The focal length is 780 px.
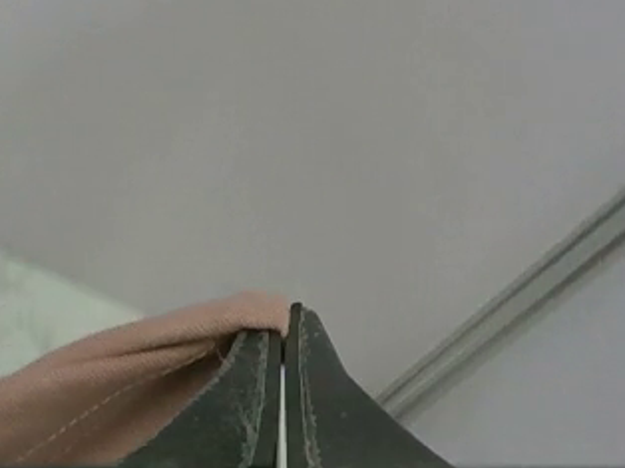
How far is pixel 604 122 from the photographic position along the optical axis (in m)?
0.57

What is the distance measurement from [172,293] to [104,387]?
606mm

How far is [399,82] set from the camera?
566 millimetres

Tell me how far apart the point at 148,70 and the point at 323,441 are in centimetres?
52.4

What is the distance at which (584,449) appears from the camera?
1.815 ft

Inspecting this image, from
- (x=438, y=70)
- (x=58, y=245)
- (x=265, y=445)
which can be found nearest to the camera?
(x=265, y=445)

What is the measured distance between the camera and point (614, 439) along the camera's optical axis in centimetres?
53.4

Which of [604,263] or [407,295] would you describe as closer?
[604,263]

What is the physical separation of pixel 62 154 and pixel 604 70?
1.386ft

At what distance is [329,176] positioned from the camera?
2.061 feet

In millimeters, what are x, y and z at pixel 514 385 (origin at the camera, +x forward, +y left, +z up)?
(653, -168, -126)

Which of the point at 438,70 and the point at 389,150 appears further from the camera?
the point at 389,150

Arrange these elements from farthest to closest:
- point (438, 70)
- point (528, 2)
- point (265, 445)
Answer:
point (438, 70) → point (528, 2) → point (265, 445)

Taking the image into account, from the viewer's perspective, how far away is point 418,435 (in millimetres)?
748

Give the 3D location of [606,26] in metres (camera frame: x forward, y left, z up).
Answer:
(0.524, -0.198, 0.140)

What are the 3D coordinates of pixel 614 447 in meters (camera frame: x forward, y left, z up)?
(0.530, -0.204, -0.144)

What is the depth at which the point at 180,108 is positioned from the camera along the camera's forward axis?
0.60 meters

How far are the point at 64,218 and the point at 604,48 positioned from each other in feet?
1.50

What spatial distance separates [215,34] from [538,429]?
38.3cm

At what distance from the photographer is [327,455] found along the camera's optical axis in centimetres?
8.2

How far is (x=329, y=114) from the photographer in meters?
0.59

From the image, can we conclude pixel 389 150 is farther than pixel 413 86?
Yes

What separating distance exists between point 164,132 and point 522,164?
28.1 centimetres
